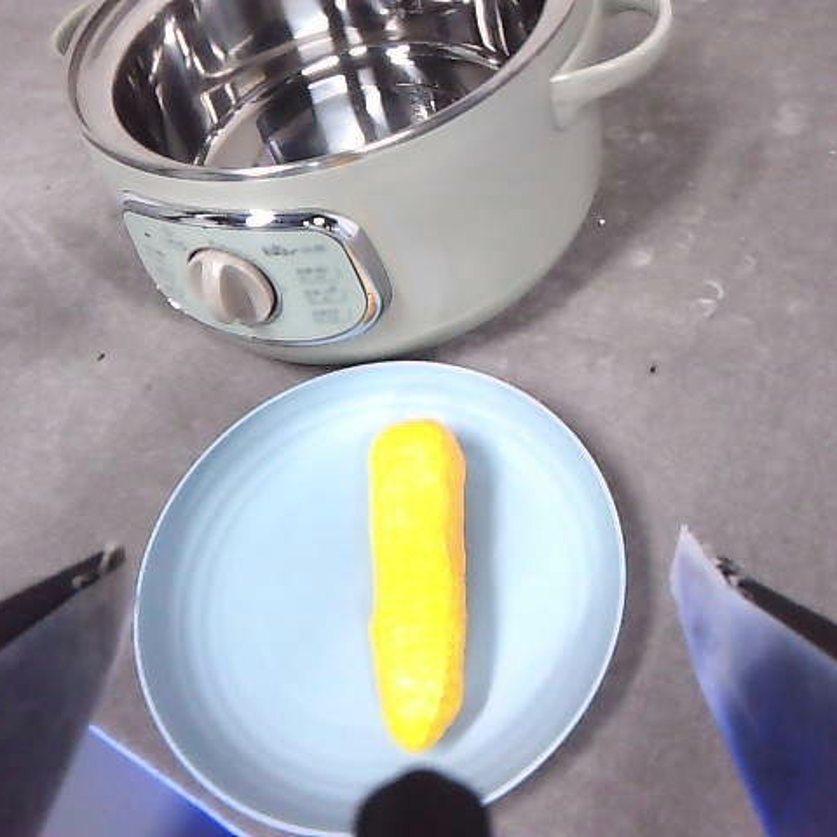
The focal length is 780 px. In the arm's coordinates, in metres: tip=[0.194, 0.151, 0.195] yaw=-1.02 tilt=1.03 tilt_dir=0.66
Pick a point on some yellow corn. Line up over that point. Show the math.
Yellow corn: pixel (417, 462)
Where the gripper would land: (496, 804)
Error right in the image ≈ -0.020 m
Error up in the image ≈ 0.118 m
Image right, in the arm's axes = (cos(yaw), sin(yaw)) = (cos(-1.02), sin(-1.02)) = (0.523, -0.852)
Image up, in the arm's axes = (-sin(yaw), cos(yaw)) = (0.852, 0.523)
Move = error right · image right + error up · image up = -0.020 · (0.523, -0.852) + 0.118 · (0.852, 0.523) = (0.090, 0.079) m
Target = tip + move = (0.194, 0.151) + (0.090, 0.079) = (0.284, 0.230) m
Length of the move = √(0.090² + 0.079²) = 0.120 m
Already lined up (within 0.02 m)? 0.120 ≥ 0.02, so no
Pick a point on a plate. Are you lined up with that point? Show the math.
Plate: pixel (253, 592)
Where the gripper would land: (496, 804)
Error right in the image ≈ -0.099 m
Error up in the image ≈ 0.085 m
Image right, in the arm's axes = (cos(yaw), sin(yaw)) = (cos(-1.02), sin(-1.02)) = (0.523, -0.852)
Image up, in the arm's axes = (-sin(yaw), cos(yaw)) = (0.852, 0.523)
Move = error right · image right + error up · image up = -0.099 · (0.523, -0.852) + 0.085 · (0.852, 0.523) = (0.021, 0.129) m
Target = tip + move = (0.194, 0.151) + (0.021, 0.129) = (0.215, 0.280) m
Length of the move = √(0.021² + 0.129²) = 0.131 m
Lined up (within 0.02 m)? 0.131 ≥ 0.02, so no
